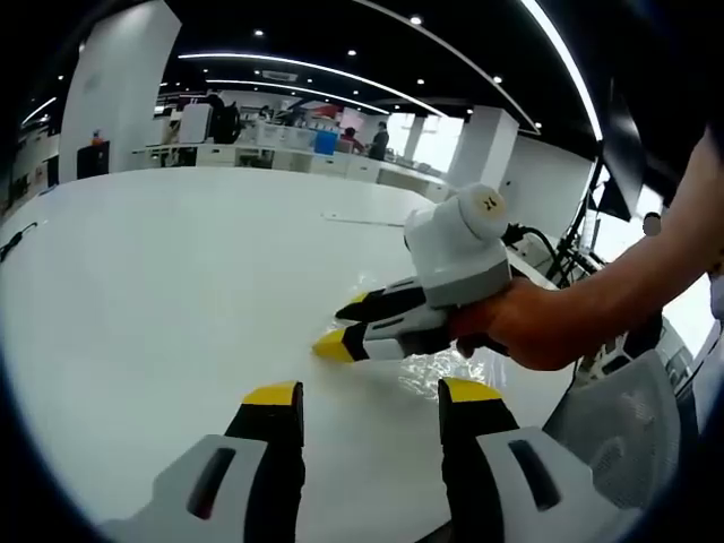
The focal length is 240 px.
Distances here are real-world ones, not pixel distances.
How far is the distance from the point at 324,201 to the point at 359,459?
65.7 centimetres

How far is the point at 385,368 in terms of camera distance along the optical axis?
237 millimetres

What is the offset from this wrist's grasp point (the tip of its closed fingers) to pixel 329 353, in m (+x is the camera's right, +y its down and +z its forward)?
(-0.034, 0.027, 0.094)

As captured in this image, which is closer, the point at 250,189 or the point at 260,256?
the point at 260,256

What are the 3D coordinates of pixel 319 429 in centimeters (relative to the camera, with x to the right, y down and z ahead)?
(-3.9, 12.7, 16.0)

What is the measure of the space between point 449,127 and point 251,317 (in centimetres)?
611.9

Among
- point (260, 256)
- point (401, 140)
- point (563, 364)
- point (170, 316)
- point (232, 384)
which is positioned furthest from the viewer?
point (401, 140)

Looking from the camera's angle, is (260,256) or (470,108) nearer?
(260,256)

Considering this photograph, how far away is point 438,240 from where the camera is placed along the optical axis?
14.9 centimetres

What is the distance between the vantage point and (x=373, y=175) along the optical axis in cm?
265.3

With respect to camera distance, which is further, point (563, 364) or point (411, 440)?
point (411, 440)

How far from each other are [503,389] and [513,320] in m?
0.171

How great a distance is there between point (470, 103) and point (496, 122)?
3.032 feet

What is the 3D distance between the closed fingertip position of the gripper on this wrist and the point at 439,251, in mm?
85

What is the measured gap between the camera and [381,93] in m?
5.134

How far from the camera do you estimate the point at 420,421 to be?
0.188m

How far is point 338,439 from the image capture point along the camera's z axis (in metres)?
0.157

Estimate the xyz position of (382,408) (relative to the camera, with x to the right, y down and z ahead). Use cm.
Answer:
(1.3, 12.5, 19.3)

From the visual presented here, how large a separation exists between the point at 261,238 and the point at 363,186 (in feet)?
2.568

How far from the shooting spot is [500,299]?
0.493 feet

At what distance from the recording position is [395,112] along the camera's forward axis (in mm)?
5538

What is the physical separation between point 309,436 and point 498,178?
4.962 m

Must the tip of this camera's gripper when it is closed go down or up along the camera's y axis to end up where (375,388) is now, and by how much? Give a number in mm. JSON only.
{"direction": "down", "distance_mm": 61}

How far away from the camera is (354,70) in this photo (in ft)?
12.773

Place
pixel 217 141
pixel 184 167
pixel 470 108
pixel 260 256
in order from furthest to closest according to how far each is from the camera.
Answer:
pixel 470 108 > pixel 217 141 > pixel 184 167 > pixel 260 256

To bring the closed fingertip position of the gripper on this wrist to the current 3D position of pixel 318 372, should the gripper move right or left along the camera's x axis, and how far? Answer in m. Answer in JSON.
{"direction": "left", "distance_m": 0.045}

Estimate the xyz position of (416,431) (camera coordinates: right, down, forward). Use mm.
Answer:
(43, 143, 178)
